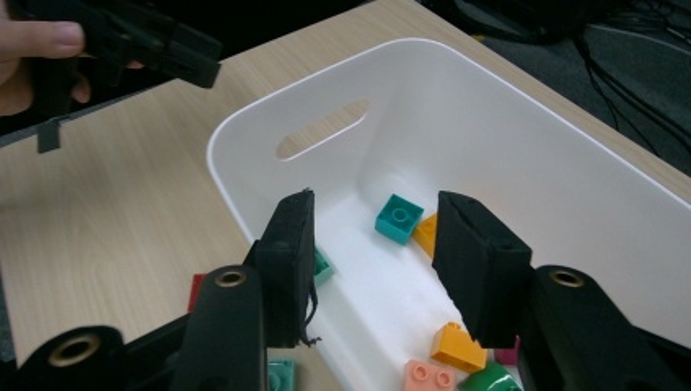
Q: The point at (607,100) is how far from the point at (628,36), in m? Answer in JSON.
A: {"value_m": 0.483}
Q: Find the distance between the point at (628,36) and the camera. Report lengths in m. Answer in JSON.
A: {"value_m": 1.570}
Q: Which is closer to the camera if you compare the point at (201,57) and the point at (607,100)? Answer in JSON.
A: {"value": "point at (201,57)"}
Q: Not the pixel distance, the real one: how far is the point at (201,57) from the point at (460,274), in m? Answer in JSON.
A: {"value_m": 0.265}
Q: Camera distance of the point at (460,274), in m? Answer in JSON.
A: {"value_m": 0.083}
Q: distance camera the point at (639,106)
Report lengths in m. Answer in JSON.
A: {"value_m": 1.329}
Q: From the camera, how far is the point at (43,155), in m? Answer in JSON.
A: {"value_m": 0.381}
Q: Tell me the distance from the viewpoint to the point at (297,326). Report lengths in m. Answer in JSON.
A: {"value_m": 0.076}
